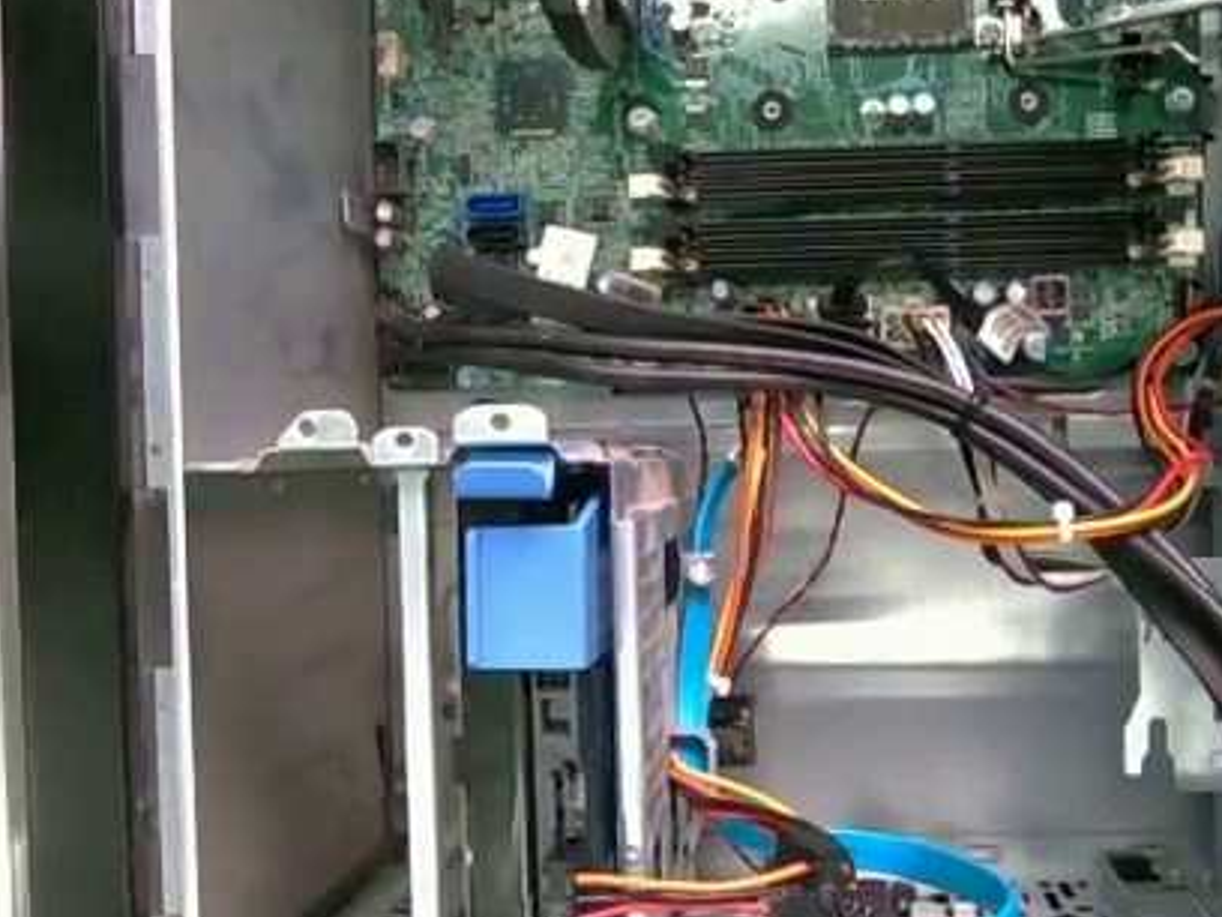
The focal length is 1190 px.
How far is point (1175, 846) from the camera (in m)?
0.364
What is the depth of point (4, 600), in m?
0.391
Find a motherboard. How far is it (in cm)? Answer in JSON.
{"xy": [813, 28], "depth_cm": 35.1}
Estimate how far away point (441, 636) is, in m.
0.226
